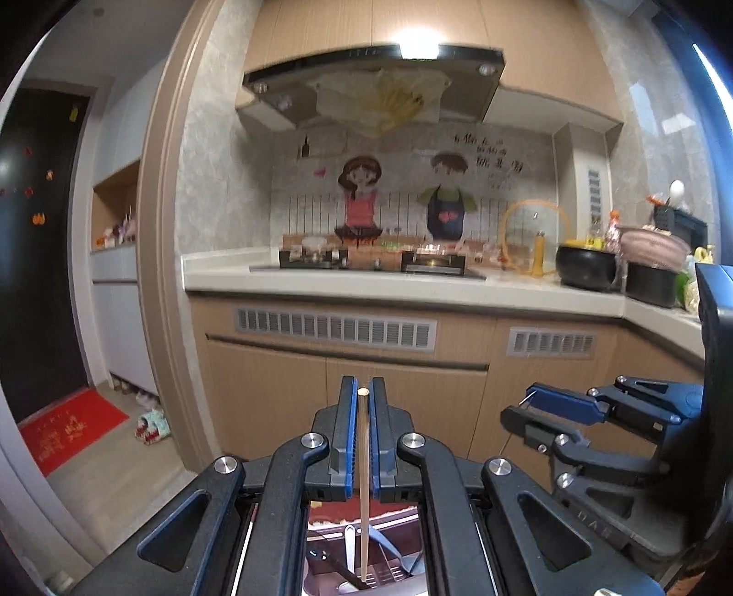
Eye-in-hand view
**Looking at this photo, would you say the spot at pixel (428,222) is nearer to the camera than the spot at pixel (568,429)?**
no

**depth from camera for the spot at pixel (447,173)**
110.1 cm

**What distance separates the spot at pixel (325,380) from the camera?**
79.2 cm

**Tell me the distance from the viewpoint to the spot at pixel (270,478).**
6.3 cm

**Could you estimate how far the spot at pixel (299,457) is from the camera?**
7.2 cm

**depth from camera for the spot at pixel (203,122)**
71.9 cm

